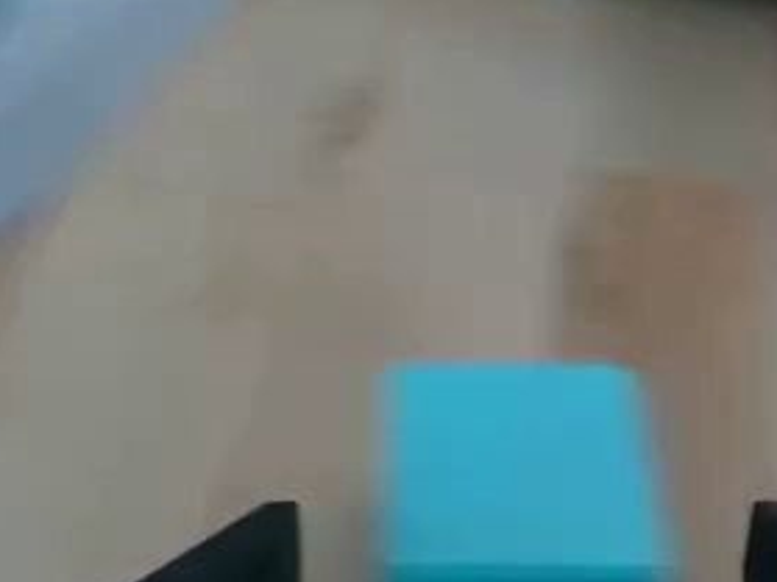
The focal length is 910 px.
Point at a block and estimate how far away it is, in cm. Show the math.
Pixel: (519, 516)
Edge pixels: (385, 519), (664, 519)
Apparent span = 664 − 385 = 279 px
Real span ≈ 2.9 cm
Distance from the camera = focal length × real span / apparent span = 910 × 2.9 / 279 = 9.5 cm
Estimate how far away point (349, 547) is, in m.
0.125
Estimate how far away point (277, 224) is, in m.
0.165
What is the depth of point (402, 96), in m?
0.192
